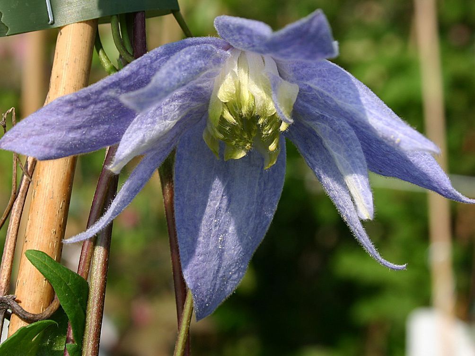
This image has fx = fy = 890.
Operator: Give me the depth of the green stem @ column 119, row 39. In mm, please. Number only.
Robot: 159
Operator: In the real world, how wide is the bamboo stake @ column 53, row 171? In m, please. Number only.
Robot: 0.007
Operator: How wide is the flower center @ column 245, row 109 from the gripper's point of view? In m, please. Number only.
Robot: 0.014
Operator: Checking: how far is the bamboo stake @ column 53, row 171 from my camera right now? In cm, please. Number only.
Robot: 15.4
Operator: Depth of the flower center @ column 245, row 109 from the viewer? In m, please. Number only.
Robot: 0.152
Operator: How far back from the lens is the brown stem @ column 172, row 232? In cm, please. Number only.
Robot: 16.1
